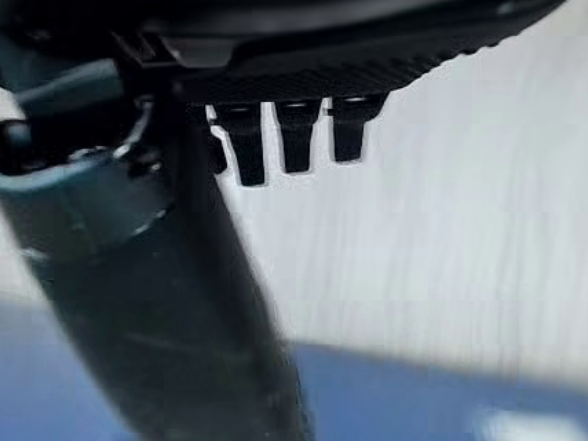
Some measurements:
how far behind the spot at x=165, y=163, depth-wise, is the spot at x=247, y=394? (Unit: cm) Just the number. 2.4
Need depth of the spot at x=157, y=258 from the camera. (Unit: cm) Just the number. 6.0
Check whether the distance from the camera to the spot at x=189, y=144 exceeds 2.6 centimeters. Yes
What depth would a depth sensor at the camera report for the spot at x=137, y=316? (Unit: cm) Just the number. 6.5
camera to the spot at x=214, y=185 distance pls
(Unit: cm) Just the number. 6.5
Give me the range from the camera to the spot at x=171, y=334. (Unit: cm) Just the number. 6.8
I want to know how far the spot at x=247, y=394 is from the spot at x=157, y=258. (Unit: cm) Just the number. 3.6
